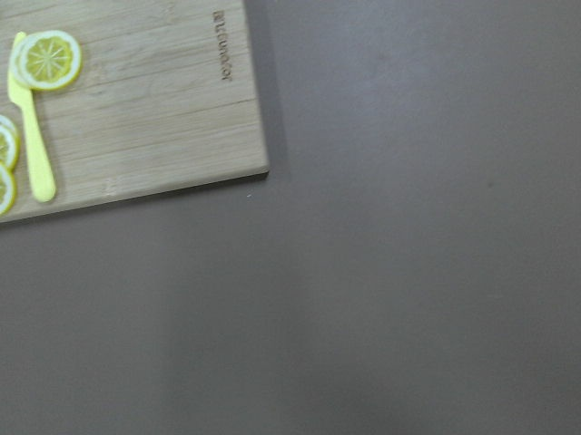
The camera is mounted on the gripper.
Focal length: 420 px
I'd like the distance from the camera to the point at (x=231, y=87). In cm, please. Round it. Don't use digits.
Thirty-eight centimetres
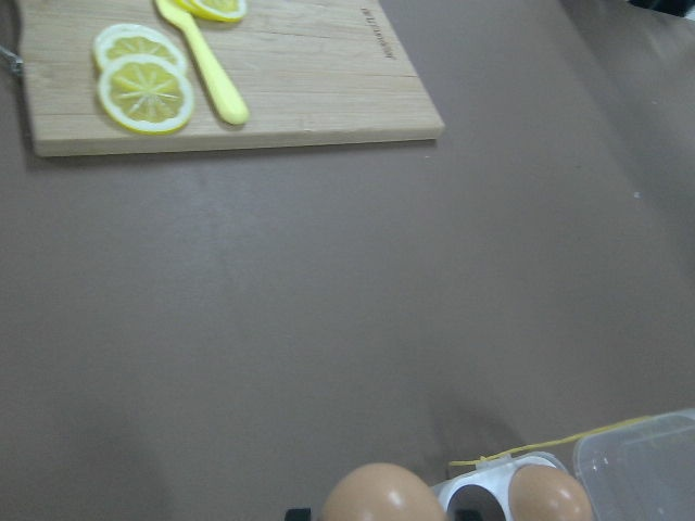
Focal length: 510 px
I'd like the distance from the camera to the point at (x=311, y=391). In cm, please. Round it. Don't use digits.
Thirty-one centimetres
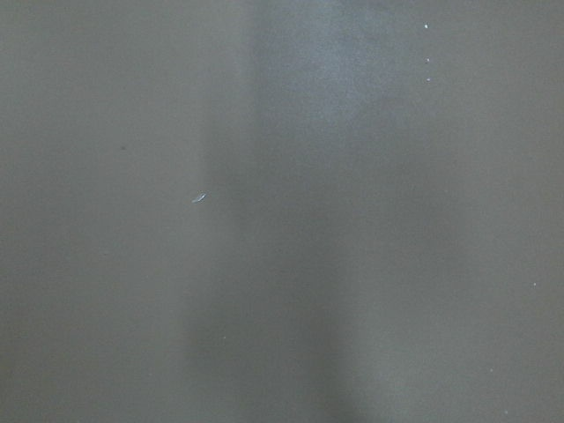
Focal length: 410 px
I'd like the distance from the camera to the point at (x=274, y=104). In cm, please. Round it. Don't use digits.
Thirty-five centimetres
